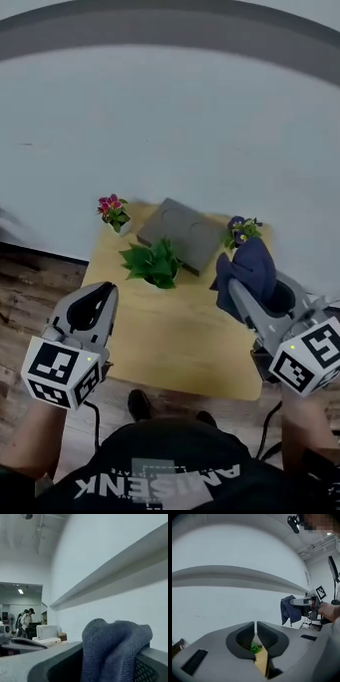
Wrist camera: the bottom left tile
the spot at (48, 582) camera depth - 3.1 m.
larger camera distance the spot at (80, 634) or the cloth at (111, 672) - The spot at (80, 634).
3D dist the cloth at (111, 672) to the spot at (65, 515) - 2.4 m.
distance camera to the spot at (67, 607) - 1.8 m.
